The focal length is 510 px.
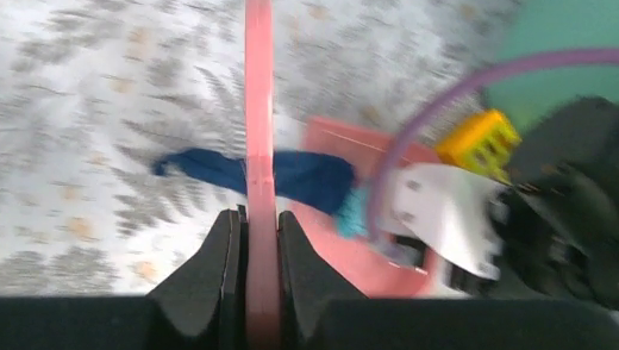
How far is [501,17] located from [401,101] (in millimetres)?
144

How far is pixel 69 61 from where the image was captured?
14.43 inches

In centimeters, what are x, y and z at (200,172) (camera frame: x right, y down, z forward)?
(-8.6, -0.3, 39.7)

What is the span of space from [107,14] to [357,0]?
8.43 inches

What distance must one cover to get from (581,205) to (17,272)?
1.155ft

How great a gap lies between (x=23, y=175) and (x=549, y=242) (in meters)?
0.349

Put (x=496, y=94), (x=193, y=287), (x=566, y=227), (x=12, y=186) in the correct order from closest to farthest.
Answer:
(x=193, y=287) < (x=566, y=227) < (x=12, y=186) < (x=496, y=94)

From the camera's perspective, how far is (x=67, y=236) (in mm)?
363

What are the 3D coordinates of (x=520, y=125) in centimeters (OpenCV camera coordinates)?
(18.2, -4.3, 45.6)

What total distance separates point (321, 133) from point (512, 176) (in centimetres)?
20.9

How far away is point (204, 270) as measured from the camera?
3.72 inches

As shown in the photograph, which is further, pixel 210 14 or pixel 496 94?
pixel 496 94

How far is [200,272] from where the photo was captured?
0.307ft

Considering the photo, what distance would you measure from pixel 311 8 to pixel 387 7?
0.243ft

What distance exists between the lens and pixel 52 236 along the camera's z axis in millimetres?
360

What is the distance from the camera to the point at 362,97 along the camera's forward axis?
17.77 inches

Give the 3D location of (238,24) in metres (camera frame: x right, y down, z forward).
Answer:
(-0.059, -0.124, 0.414)

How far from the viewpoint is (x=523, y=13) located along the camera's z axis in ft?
1.531

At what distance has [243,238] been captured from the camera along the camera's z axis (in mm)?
115

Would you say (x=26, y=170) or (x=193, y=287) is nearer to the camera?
(x=193, y=287)

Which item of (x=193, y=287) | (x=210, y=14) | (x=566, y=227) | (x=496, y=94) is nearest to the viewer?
(x=193, y=287)

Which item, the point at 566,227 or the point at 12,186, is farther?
the point at 12,186

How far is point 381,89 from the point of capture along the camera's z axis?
18.03 inches
